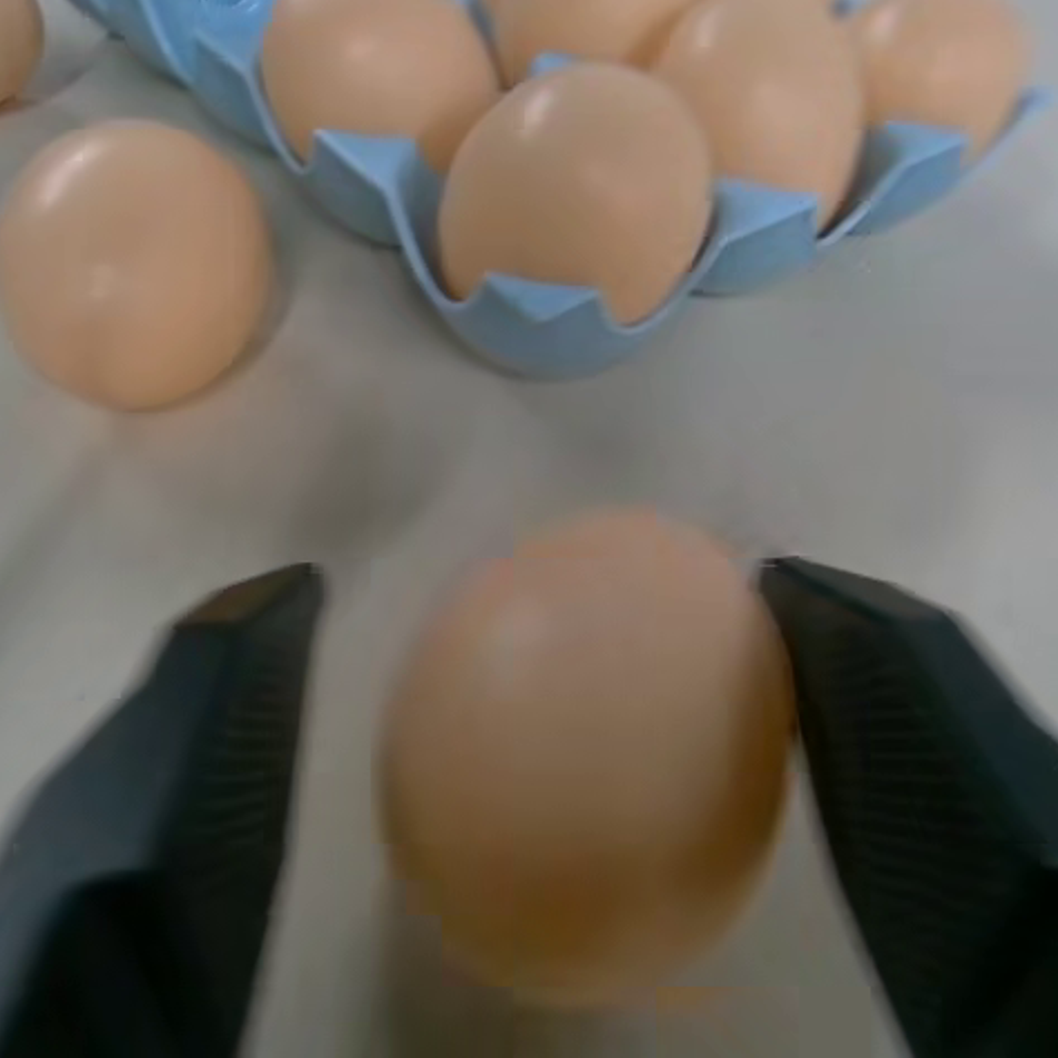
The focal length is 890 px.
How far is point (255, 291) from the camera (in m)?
0.136
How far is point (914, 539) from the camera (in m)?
0.133
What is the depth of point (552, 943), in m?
0.075
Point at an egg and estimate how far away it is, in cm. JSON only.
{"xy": [590, 722], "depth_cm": 7.7}
